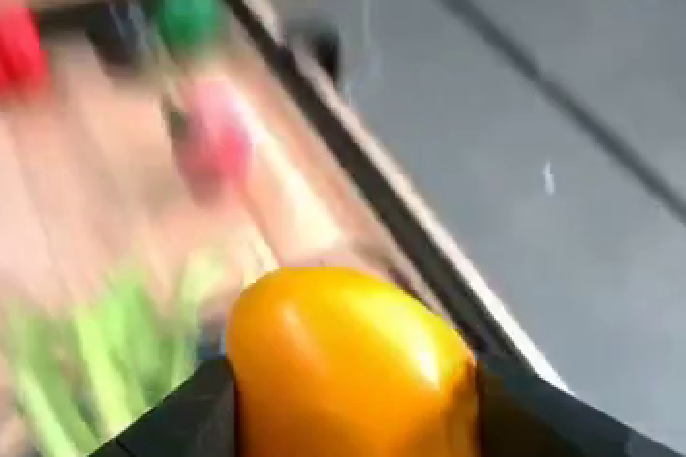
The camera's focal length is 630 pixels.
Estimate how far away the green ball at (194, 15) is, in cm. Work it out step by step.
Physical size ≈ 6.4 cm
Edge pixels: (155, 15), (221, 15)
Size in pixels = 221 - 155 = 66 px
Depth = focal length * physical size / size in pixels = 630 * 6.4 / 66 = 61.1 cm
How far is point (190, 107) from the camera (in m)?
0.495
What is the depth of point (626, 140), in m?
1.933
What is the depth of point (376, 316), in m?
0.099
